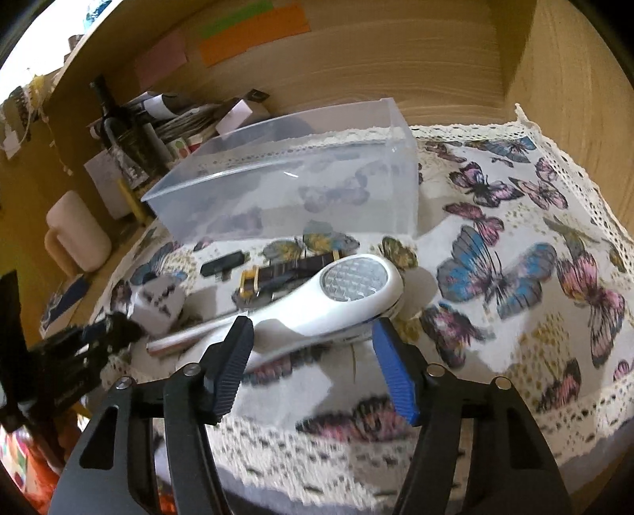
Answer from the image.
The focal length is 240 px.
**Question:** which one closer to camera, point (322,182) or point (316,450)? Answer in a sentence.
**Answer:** For point (322,182) versus point (316,450), closer to the camera is point (316,450).

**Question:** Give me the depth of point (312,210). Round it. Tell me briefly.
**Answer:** Measured from the camera, point (312,210) is 19 centimeters away.

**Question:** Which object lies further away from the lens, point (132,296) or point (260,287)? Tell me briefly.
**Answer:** For point (132,296) versus point (260,287), the deeper object is point (132,296).

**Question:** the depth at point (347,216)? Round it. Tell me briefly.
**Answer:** The camera's distance to point (347,216) comes out to 19 centimeters.

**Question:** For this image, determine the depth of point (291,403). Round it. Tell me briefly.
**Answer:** The depth at point (291,403) is 11 centimeters.

